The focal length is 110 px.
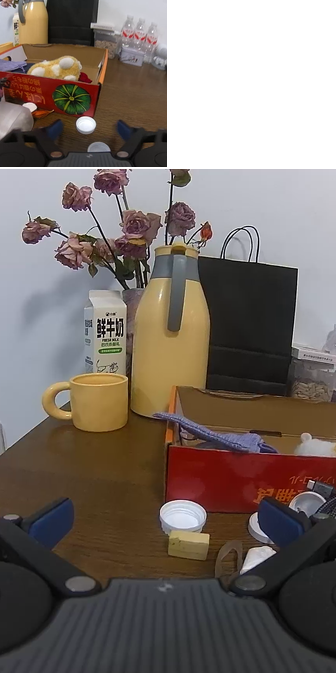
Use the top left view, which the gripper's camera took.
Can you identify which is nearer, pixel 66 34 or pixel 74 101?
pixel 74 101

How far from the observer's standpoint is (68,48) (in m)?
0.36

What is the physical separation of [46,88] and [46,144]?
11.0 centimetres

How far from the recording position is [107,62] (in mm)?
447

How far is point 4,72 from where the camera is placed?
0.546ft

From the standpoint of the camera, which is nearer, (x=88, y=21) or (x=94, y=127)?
(x=94, y=127)

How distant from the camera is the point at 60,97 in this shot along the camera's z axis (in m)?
0.17

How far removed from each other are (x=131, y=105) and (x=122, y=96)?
0.04m

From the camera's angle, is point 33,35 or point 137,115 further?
point 33,35

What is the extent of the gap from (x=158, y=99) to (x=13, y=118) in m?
0.31

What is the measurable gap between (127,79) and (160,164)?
1.032 ft

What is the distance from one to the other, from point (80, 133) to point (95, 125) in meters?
0.03

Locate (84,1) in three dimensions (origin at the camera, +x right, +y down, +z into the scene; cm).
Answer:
(-0.3, -36.7, 40.3)

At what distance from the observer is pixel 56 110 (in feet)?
0.61

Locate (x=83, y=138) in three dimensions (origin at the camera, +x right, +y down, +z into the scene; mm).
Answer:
(0, 80, 151)

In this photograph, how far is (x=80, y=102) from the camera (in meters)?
0.16

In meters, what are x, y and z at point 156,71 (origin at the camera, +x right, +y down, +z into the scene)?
(0.329, -0.060, 0.433)

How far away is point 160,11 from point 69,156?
687mm

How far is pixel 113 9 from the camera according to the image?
1.580 feet

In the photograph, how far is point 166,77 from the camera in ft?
1.29

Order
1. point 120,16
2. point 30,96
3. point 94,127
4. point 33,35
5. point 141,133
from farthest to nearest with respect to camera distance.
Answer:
point 120,16 → point 33,35 → point 30,96 → point 94,127 → point 141,133

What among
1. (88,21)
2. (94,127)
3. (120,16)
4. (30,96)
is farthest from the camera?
(120,16)

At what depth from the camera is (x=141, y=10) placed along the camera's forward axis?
43.6 cm
